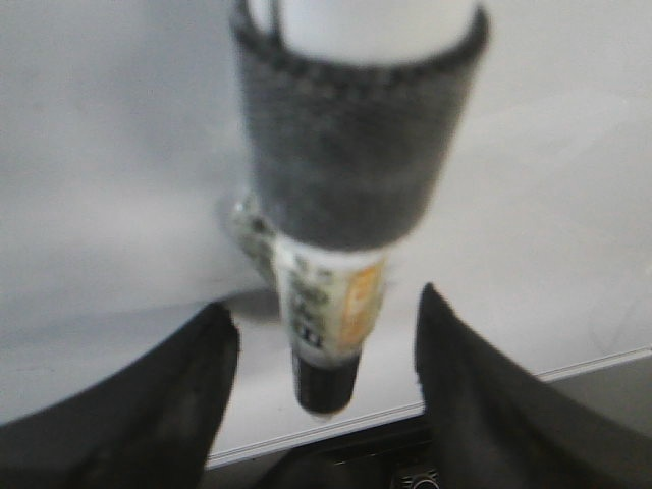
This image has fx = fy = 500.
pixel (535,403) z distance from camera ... 0.08 m.
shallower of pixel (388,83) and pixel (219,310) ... Pixel (388,83).
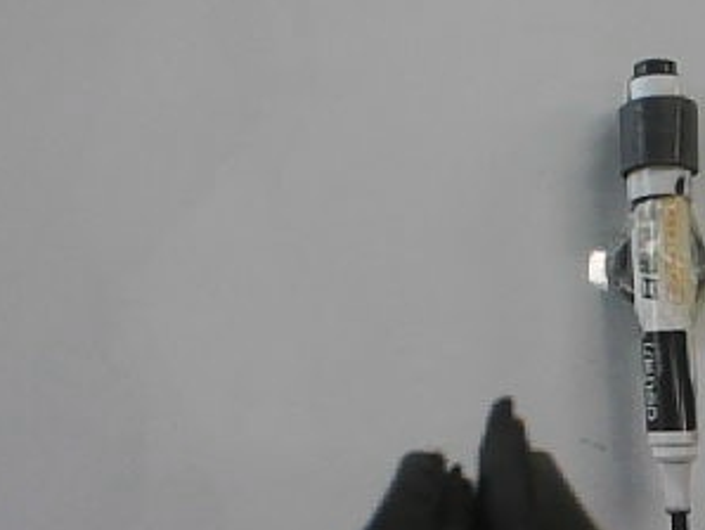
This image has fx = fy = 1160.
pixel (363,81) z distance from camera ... 0.36 m.
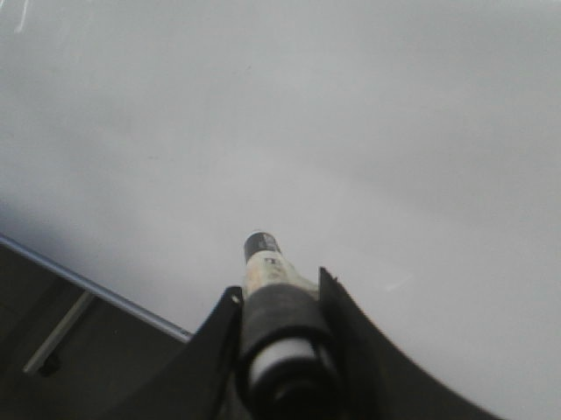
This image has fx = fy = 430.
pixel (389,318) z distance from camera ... 0.36 m.
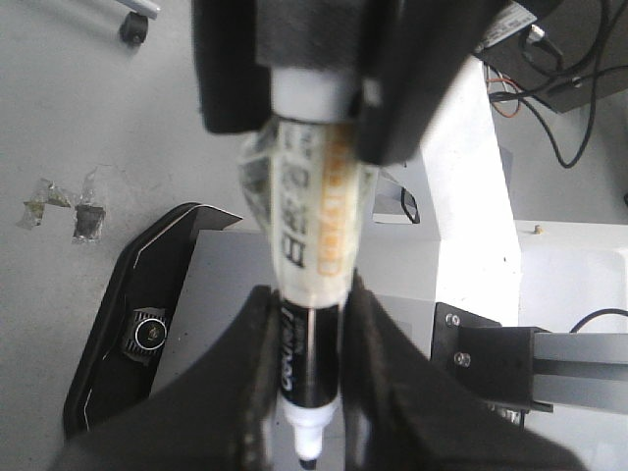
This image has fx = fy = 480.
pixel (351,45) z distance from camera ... 0.07 m.
